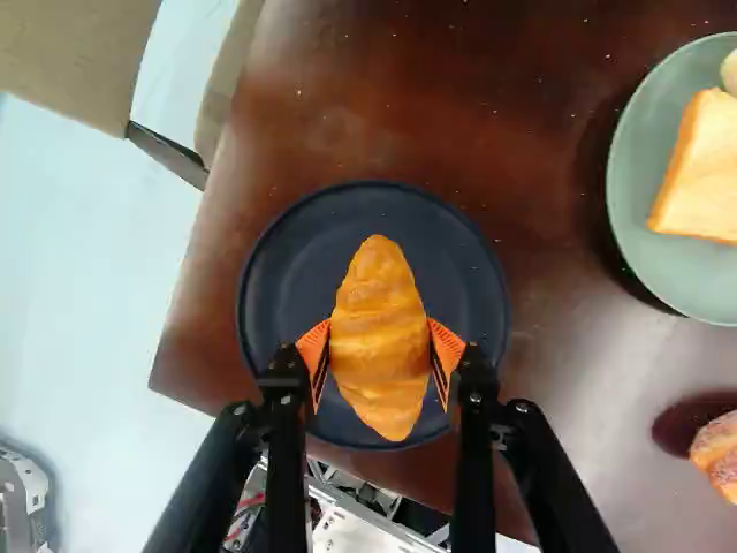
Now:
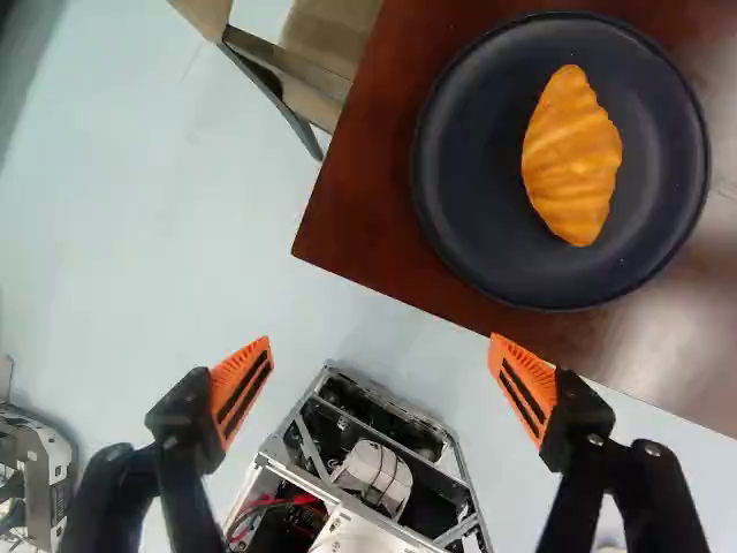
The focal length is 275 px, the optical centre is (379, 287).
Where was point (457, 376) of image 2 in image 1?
hidden
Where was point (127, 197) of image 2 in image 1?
[88, 236]
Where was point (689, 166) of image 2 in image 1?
[495, 325]
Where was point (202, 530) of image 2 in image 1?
on the gripper
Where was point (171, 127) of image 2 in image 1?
[127, 168]
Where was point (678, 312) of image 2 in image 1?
hidden
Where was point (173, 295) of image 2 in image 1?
[135, 332]
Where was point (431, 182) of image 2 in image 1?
[261, 335]
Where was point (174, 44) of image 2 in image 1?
hidden
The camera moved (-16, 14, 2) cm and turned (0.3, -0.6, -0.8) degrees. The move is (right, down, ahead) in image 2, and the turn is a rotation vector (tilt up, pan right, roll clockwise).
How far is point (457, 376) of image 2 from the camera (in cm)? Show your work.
Same point in image 1: hidden, so can't triangulate
Depth by eye ≈ 98.5 cm
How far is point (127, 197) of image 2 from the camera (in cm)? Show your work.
Same point in image 1: (88, 236)
Lens distortion: too large to triangulate
Depth by eye ≈ 107.1 cm
